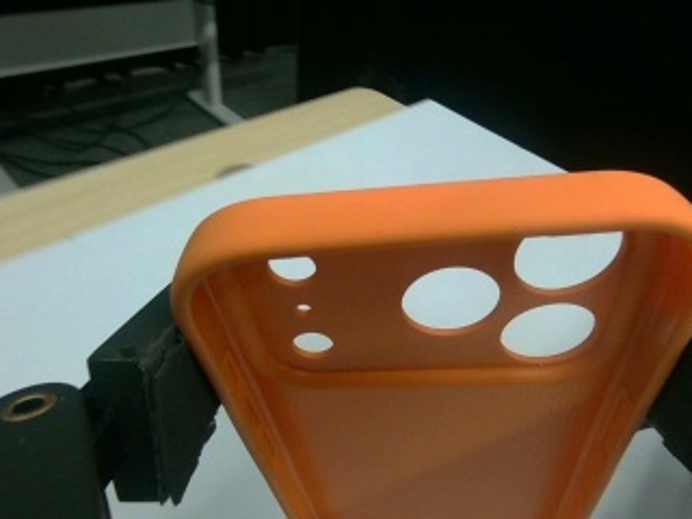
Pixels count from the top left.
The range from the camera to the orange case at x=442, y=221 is 2.3 in.
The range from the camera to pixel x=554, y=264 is 13.9 in.
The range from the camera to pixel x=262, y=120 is 20.0 in.
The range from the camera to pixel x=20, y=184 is 56.2 in.
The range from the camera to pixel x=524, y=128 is 36.4 in.
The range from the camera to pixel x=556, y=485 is 4.2 in.
